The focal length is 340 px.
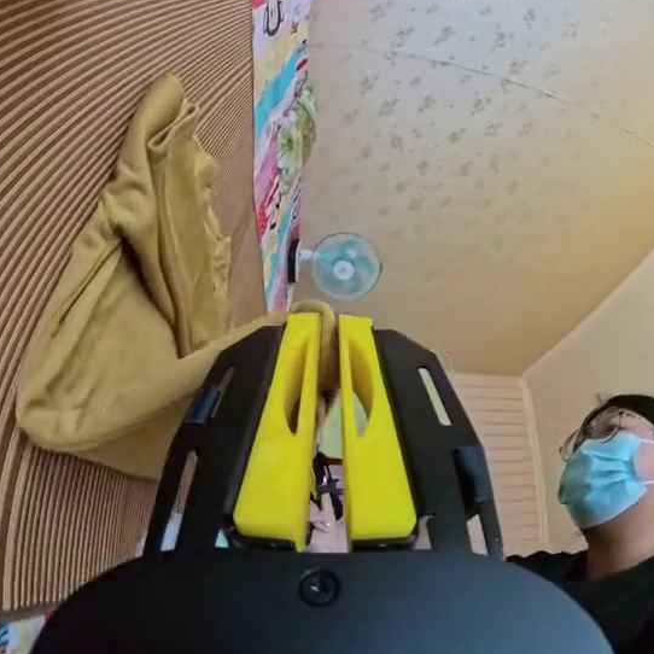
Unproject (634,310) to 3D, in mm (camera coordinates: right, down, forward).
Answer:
(2163, -104, 1794)

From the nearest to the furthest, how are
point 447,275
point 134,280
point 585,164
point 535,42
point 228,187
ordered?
point 134,280 → point 228,187 → point 535,42 → point 585,164 → point 447,275

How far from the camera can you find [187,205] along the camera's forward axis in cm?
38.0

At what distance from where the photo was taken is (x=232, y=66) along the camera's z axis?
1.504 ft

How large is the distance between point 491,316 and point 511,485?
1546 millimetres

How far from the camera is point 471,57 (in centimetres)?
101.1

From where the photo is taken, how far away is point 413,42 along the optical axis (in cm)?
100.3

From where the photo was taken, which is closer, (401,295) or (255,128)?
(255,128)

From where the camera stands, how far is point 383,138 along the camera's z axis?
137.5 centimetres

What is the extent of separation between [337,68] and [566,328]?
2.581 metres

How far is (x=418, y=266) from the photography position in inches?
79.80

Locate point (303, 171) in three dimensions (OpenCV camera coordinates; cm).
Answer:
(-11.7, -75.3, 154.7)

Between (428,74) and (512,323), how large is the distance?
6.410 feet

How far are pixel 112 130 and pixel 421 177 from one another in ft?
5.101

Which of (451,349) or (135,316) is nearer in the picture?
(135,316)

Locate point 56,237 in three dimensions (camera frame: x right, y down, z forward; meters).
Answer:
(-0.201, -0.065, 0.199)

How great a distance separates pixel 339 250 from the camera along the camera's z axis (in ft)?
5.461

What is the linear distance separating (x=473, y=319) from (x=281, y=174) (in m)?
1.888

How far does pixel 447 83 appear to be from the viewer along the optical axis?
1125 millimetres

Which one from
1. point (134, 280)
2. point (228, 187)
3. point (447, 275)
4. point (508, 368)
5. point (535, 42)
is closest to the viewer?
point (134, 280)

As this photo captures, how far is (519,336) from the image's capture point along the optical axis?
2.544 metres

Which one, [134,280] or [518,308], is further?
[518,308]

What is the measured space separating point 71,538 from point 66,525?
1.9 centimetres
